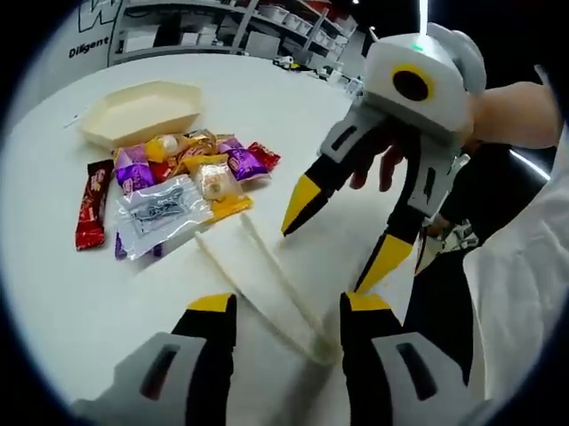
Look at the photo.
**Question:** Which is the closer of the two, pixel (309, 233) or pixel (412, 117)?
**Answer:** That would be pixel (412, 117).

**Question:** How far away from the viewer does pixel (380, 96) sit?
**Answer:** The depth is 9.9 cm.

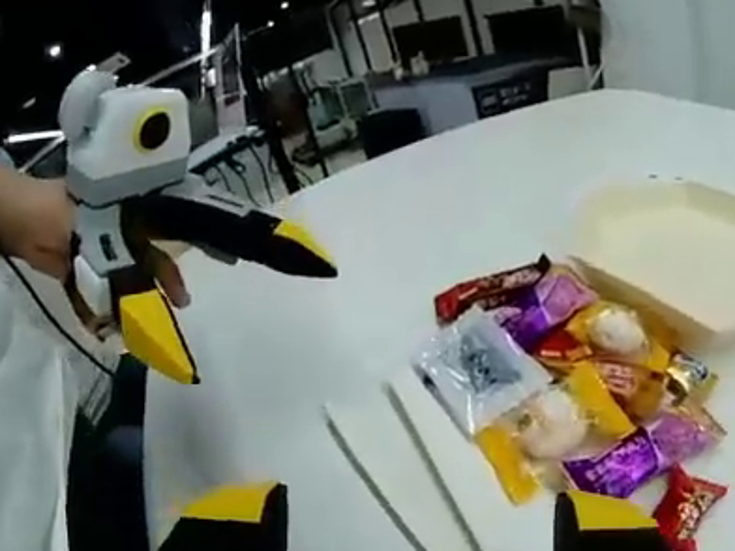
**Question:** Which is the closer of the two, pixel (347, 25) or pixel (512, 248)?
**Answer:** That would be pixel (512, 248).

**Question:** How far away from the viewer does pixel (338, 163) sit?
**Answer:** The depth is 378.2 cm.

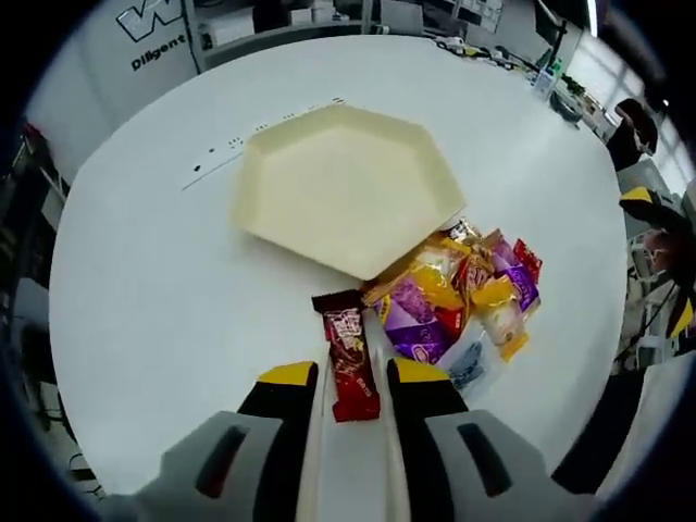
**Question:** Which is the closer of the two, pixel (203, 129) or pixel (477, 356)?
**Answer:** That would be pixel (477, 356).

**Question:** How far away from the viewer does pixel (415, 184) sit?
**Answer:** The depth is 21.8 cm.

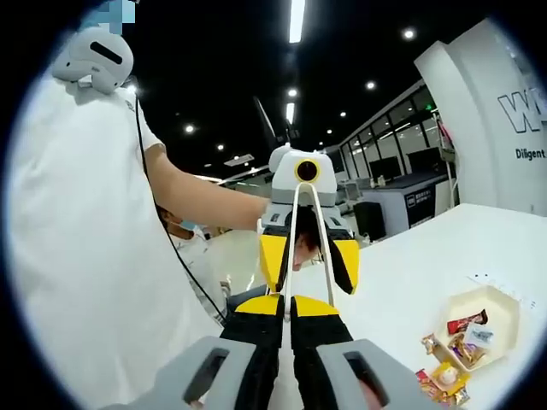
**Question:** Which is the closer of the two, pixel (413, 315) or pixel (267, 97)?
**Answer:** That would be pixel (413, 315).

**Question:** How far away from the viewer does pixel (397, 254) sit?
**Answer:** The depth is 54.9 cm.

